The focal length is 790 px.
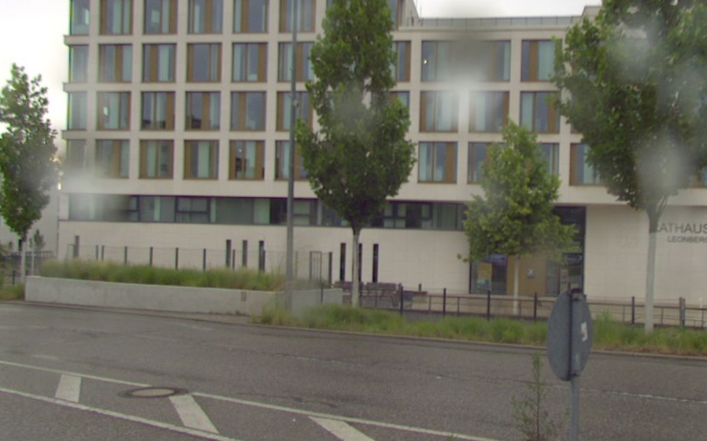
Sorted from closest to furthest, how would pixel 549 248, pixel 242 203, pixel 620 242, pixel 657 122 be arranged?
pixel 657 122, pixel 549 248, pixel 620 242, pixel 242 203

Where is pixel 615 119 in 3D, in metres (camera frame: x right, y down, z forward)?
(4.82, -1.81, 14.33)

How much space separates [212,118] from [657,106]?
43.8 meters

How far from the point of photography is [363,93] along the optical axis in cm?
1864

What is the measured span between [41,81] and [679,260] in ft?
128

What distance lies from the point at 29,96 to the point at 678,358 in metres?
22.2

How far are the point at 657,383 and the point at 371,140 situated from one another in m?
9.35

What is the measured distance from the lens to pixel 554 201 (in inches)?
1129

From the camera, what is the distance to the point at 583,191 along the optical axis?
1949 inches

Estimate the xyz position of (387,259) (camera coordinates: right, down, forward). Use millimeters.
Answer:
(2343, 2620, 52983)

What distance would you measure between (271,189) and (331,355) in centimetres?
4143

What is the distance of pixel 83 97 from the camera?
187 ft

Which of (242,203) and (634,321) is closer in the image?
(634,321)

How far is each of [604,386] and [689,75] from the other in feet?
22.4

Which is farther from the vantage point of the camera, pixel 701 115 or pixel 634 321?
pixel 634 321

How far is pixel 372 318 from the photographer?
17.7m

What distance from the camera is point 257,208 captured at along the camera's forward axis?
179ft

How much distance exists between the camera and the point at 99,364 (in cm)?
1128

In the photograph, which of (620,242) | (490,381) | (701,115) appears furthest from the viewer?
(620,242)

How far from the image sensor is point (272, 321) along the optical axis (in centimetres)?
1778

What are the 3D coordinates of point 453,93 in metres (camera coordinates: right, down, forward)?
(6.59, -8.07, 51.41)

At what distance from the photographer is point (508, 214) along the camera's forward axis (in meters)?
27.8

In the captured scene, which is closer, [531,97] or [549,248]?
[549,248]
